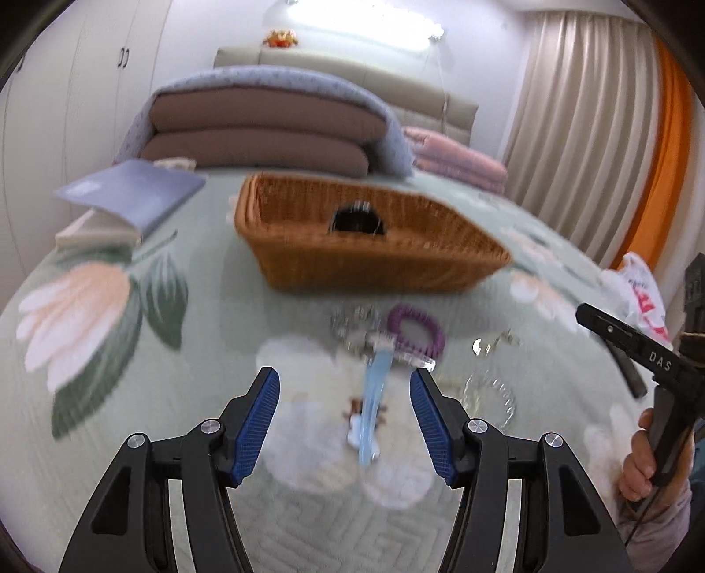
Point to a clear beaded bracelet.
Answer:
(489, 399)

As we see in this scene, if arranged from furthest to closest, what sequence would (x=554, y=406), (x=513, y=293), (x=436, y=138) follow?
1. (x=436, y=138)
2. (x=513, y=293)
3. (x=554, y=406)

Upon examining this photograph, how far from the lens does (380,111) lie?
62.1 cm

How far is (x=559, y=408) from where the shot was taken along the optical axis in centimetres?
18.1

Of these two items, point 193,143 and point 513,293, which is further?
point 193,143

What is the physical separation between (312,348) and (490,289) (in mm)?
260

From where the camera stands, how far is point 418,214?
1.269 ft

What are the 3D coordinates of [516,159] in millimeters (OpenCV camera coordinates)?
(1446, -1209, 1763)

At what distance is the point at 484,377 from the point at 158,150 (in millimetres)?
775

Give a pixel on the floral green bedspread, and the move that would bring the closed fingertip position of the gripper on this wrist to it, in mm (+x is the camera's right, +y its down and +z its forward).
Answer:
[132, 396], offset (-134, 25, -7)

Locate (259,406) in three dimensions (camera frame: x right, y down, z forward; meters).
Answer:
(-0.031, 0.037, 0.089)

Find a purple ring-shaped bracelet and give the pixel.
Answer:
(416, 328)

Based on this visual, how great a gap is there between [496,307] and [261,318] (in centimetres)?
26.2

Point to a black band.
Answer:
[357,218]

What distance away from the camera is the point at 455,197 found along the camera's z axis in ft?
2.738

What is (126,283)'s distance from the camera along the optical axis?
0.196 meters

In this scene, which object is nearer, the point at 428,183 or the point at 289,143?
the point at 289,143

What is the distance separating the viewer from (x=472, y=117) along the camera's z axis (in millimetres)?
1600

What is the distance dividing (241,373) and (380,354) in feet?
0.327

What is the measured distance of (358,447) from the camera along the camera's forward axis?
0.139 metres

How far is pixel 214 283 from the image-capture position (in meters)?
0.225
